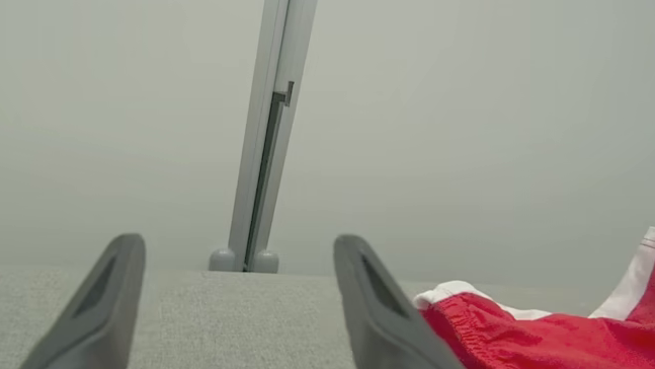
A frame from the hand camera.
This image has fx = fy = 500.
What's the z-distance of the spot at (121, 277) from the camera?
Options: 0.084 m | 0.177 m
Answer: 0.084 m
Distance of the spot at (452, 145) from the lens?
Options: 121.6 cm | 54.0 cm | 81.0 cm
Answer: 81.0 cm
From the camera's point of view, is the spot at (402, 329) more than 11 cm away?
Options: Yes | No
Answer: No
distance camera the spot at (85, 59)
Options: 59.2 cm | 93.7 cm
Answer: 59.2 cm
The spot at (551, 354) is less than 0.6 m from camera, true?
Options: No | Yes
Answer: Yes
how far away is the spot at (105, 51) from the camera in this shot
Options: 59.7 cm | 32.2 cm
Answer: 59.7 cm
